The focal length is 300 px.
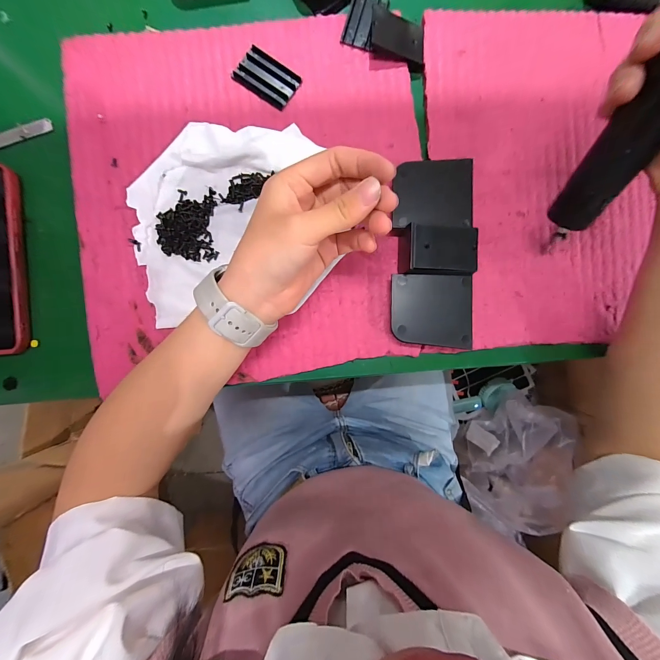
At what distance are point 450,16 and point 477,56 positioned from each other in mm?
46

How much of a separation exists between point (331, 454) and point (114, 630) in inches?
10.61

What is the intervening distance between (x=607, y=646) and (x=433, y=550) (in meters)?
0.098

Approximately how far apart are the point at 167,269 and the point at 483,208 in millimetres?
296

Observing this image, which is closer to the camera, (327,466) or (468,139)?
(468,139)

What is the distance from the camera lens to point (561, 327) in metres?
0.282

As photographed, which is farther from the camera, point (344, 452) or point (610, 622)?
point (344, 452)

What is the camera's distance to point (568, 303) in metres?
0.282

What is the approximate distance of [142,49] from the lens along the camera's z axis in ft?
0.878

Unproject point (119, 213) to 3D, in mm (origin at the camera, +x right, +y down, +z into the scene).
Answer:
(-188, -104, 264)

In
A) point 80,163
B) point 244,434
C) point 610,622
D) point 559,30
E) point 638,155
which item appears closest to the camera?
point 610,622

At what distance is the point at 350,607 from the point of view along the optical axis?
18.4 centimetres

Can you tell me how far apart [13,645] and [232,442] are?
34.3cm

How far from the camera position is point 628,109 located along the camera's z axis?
0.186 meters

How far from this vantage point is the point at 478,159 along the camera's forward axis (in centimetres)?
27.9

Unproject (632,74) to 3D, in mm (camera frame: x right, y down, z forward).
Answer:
(172, -145, 169)

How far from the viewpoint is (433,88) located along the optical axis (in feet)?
0.927

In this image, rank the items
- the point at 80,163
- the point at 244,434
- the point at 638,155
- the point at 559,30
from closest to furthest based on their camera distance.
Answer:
the point at 638,155 < the point at 80,163 < the point at 559,30 < the point at 244,434

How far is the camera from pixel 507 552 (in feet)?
0.723

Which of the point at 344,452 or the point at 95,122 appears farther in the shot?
the point at 344,452

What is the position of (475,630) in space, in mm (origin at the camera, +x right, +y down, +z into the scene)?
(71, 147, 145)

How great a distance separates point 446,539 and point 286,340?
0.687 feet

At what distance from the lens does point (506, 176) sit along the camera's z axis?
0.282 m
